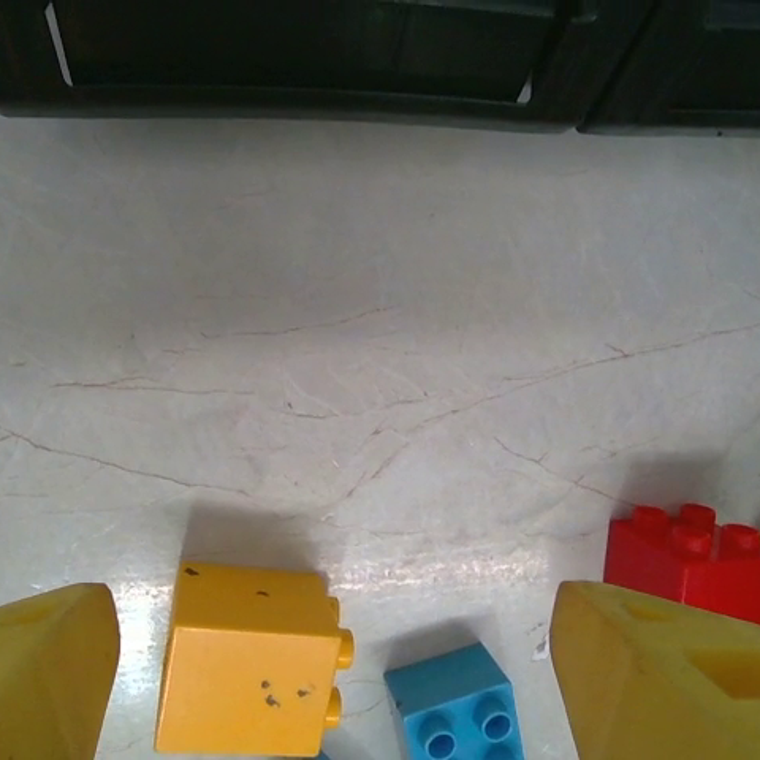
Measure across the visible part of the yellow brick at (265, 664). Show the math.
Real span ≈ 3.9 cm
Edges: (167, 656), (337, 671)
Span in the image = √((337 − 167)² + (671 − 656)²) = 171 px
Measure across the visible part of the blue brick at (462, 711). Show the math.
Real span ≈ 3.1 cm
Edges: (404, 729), (513, 697)
Span in the image = √((513 − 404)² + (729 − 697)²) = 114 px
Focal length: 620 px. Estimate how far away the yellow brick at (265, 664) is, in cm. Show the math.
Distance = focal length × real span ÷ span in the image = 620 × 3.9 ÷ 171 = 14.1 cm
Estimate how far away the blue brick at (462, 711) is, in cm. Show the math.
Distance = focal length × real span ÷ span in the image = 620 × 3.1 ÷ 114 = 16.9 cm
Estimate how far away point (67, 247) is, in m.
0.147
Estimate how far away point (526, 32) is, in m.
0.115
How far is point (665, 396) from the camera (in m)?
0.184
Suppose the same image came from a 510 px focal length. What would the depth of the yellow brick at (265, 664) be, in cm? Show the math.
Distance = focal length × real span ÷ span in the image = 510 × 3.9 ÷ 171 = 11.6 cm
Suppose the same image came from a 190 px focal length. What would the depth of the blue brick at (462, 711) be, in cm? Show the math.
Distance = focal length × real span ÷ span in the image = 190 × 3.1 ÷ 114 = 5.2 cm
